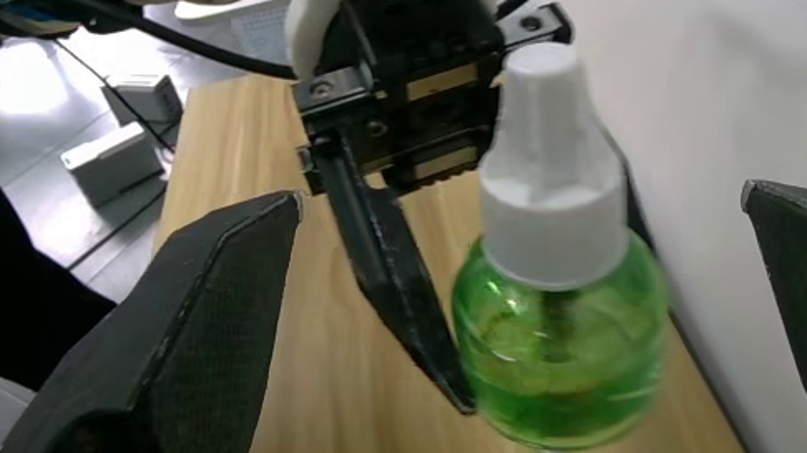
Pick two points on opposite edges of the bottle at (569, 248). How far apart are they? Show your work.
Real size ~ 3.5 cm
Edge pixels: (481, 239), (653, 258)
Apparent size = sqrt((653 - 481)**2 + (258 - 239)**2) = 173 px
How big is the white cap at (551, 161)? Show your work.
Real size ~ 4.4 cm
Edge pixels: (545, 43), (558, 288)
Apparent size = sqrt((558 - 545)**2 + (288 - 43)**2) = 245 px
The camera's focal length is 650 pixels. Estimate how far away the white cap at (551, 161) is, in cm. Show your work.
Depth = focal length * real size / apparent size = 650 * 4.4 / 245 = 11.7 cm
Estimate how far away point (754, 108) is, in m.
0.236
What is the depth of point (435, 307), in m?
0.135
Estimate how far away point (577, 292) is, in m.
0.118
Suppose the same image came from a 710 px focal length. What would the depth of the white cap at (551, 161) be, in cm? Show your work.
Depth = focal length * real size / apparent size = 710 * 4.4 / 245 = 12.8 cm
